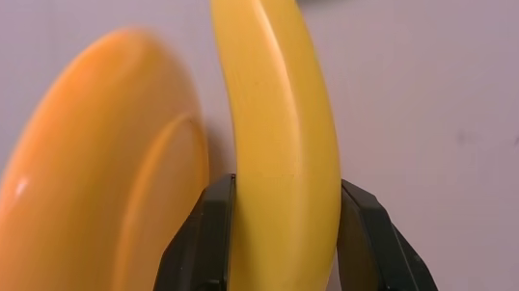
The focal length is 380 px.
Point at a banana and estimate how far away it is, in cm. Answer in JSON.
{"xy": [286, 207], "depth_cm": 10.3}
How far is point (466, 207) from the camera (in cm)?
18.4
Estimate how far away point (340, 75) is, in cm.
21.7
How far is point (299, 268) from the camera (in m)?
0.104
